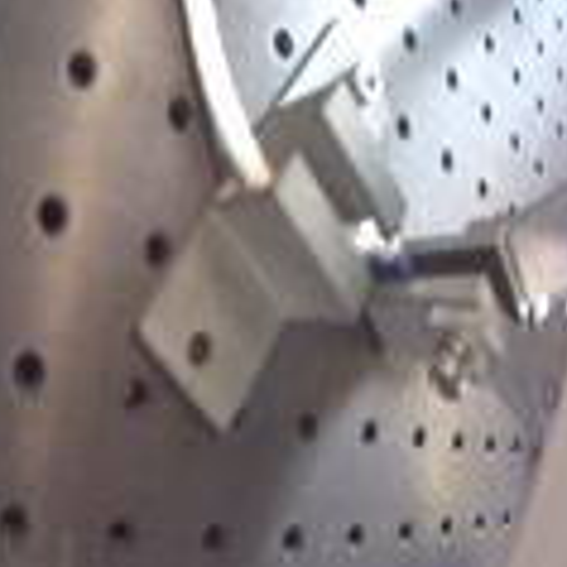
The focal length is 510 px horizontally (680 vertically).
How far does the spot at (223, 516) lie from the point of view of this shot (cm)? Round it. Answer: 12 centimeters
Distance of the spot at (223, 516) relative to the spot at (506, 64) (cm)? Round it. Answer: 18 centimeters
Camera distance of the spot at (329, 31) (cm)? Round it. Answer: 13 centimeters
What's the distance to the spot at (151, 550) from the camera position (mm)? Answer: 105 millimeters
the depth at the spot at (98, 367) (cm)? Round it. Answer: 10 centimeters
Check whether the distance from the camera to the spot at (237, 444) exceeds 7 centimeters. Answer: Yes
